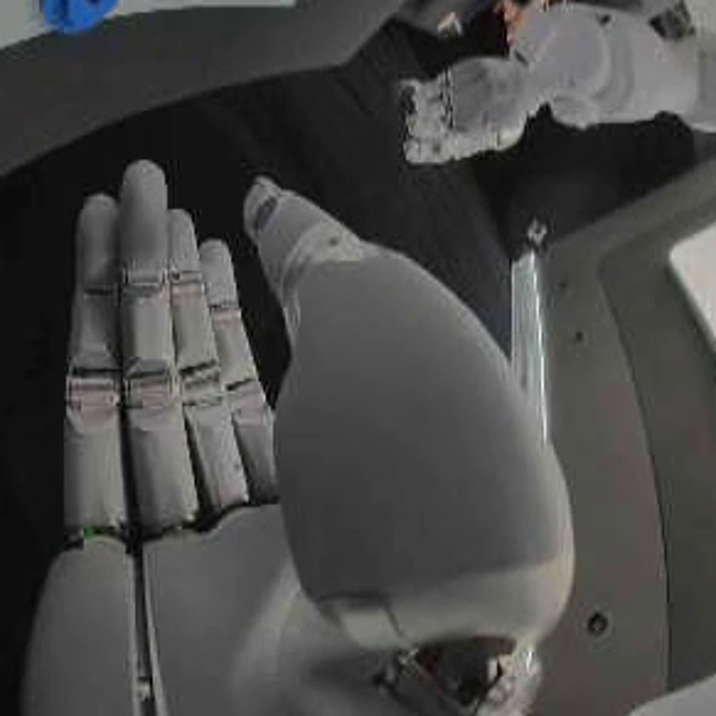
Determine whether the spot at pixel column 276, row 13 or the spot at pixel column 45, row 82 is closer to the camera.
The spot at pixel column 45, row 82 is closer.
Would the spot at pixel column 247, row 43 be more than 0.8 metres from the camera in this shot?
Nope.
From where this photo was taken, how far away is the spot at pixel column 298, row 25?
Roughly 0.396 metres.
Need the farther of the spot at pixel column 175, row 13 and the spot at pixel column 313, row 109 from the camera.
The spot at pixel column 313, row 109 is further.
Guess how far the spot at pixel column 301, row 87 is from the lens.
It's roughly 1.129 metres from the lens.
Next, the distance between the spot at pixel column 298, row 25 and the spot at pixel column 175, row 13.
Roughly 0.266 metres.
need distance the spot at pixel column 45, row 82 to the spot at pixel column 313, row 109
The distance is about 1.191 metres.
